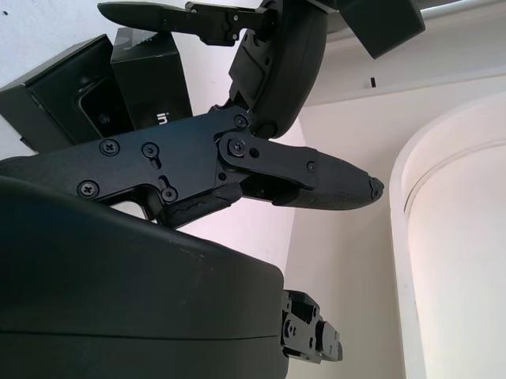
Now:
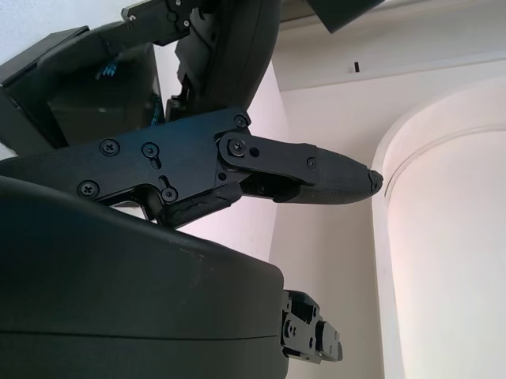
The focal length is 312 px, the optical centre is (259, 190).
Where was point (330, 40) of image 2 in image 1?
[346, 57]
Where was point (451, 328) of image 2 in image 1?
[479, 350]
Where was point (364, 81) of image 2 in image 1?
[381, 96]
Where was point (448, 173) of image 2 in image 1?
[471, 186]
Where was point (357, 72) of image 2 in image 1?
[374, 87]
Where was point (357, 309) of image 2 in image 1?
[377, 327]
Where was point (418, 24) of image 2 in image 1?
[435, 40]
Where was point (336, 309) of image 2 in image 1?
[355, 327]
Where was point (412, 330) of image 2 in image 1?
[436, 351]
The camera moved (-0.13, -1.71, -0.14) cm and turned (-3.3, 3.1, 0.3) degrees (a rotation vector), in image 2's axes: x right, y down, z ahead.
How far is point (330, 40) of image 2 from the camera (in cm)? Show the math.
In image 1: (346, 57)
Lens distortion: small
With the camera's turn undone = (346, 57) rotated by (3.3, -3.1, -0.3) degrees = (329, 37)
Shift in y = 37 - 40 = -3 px, too small to triangulate
Depth by eye: about 160.2 cm
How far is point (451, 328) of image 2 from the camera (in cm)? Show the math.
In image 1: (479, 350)
Lens distortion: small
With the camera's turn undone = (479, 350) rotated by (3.3, -3.1, -0.3) degrees = (450, 322)
Shift in y = 322 - 328 = -6 px, too small to triangulate
Depth by eye: about 77.1 cm
